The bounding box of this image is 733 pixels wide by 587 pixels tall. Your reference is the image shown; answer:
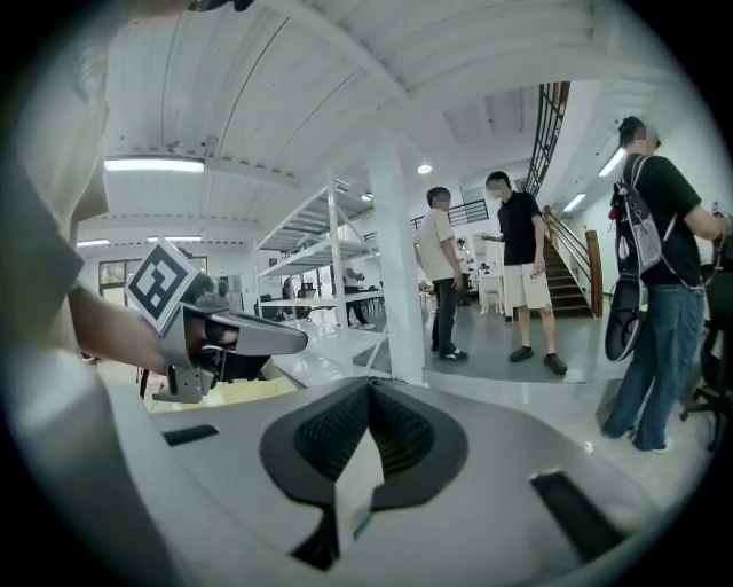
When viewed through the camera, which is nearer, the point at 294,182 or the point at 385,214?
the point at 385,214

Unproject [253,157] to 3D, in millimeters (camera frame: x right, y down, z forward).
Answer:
(-1489, -1693, 1700)

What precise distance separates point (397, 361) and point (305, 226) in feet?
5.730

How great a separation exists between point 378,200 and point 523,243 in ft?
4.336

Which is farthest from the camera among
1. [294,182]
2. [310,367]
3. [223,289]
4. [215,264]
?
[215,264]

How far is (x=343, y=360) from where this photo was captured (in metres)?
1.181

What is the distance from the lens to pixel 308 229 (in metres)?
2.009

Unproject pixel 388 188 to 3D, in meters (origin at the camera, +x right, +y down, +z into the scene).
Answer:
(0.185, -0.855, 1.380)

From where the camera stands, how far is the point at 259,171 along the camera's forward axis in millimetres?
1908

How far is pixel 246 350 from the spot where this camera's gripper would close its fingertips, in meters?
0.119

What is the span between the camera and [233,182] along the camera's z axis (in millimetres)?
2042

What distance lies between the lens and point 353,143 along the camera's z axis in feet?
5.229

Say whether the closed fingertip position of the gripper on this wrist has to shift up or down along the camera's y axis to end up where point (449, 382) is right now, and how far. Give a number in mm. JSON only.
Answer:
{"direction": "down", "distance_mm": 767}

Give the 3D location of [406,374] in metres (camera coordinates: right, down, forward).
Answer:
(0.337, 0.766, 1.402)

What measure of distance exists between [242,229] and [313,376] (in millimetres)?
3756

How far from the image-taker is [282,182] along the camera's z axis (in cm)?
218.0

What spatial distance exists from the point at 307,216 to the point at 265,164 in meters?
1.307

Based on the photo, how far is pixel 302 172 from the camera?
7.472ft

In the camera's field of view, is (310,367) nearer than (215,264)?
Yes

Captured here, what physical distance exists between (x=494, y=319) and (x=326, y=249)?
2.950m

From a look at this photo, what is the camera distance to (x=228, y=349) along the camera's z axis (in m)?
0.137

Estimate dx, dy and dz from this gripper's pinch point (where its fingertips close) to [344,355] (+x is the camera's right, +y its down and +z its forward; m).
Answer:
(-0.161, 0.443, 1.079)

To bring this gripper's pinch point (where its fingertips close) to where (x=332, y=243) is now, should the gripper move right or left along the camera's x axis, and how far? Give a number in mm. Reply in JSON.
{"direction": "left", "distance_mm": 233}

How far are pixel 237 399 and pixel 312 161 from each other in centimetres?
271.5

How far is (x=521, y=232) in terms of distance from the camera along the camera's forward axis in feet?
3.713

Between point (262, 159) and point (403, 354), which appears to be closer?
point (403, 354)

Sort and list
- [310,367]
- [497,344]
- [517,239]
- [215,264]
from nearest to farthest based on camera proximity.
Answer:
[517,239] → [497,344] → [310,367] → [215,264]
